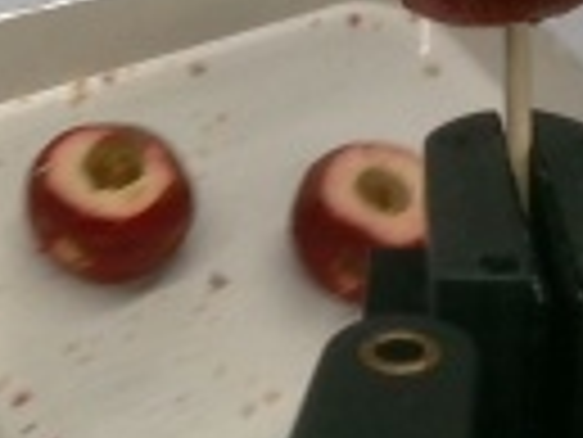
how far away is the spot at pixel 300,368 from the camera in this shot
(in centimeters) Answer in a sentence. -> The depth of the spot at pixel 300,368 is 18 centimeters.
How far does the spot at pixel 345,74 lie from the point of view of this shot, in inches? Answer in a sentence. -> The distance from the camera to the spot at pixel 345,74 is 9 inches.
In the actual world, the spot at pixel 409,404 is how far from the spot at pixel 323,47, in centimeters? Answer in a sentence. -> The Euclidean distance from the spot at pixel 409,404 to the spot at pixel 323,47 measures 18 centimeters.
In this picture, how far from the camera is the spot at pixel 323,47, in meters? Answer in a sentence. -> From the lens, the spot at pixel 323,47 is about 0.23 meters away.
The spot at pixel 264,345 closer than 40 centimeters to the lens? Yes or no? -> yes
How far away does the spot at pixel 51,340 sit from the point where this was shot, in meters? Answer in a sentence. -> The distance from the camera to the spot at pixel 51,340 is 0.18 meters.
